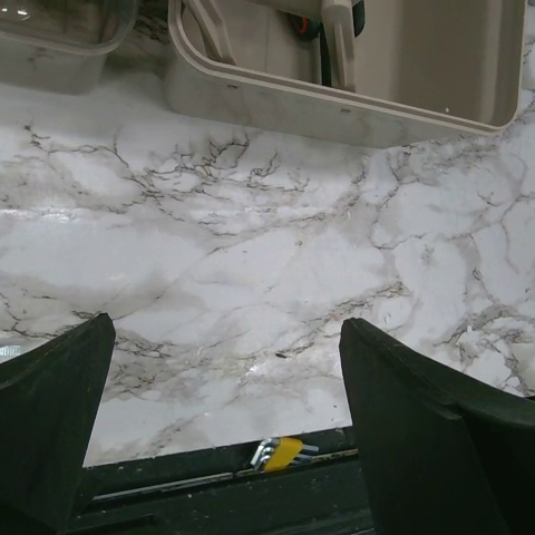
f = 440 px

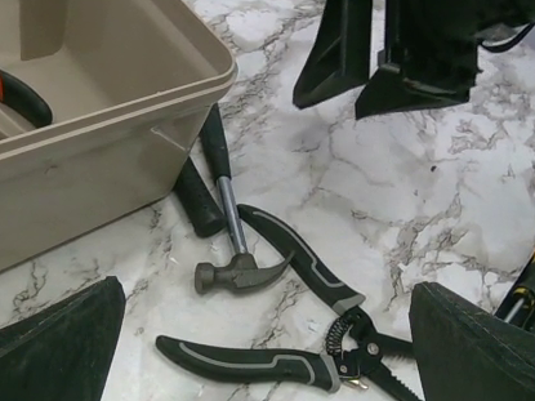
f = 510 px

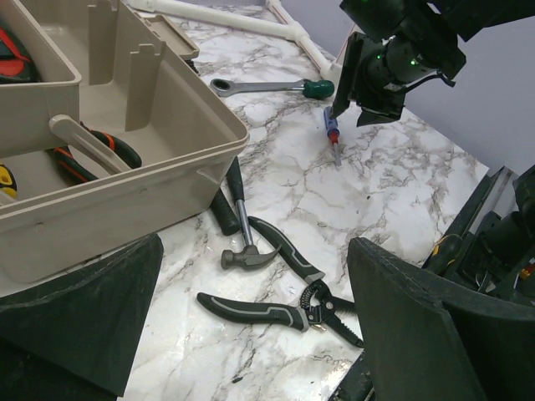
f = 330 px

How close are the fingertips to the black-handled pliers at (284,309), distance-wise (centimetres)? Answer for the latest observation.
Around 17.3 centimetres

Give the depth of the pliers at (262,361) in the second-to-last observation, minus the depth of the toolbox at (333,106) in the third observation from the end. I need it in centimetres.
3.8 centimetres

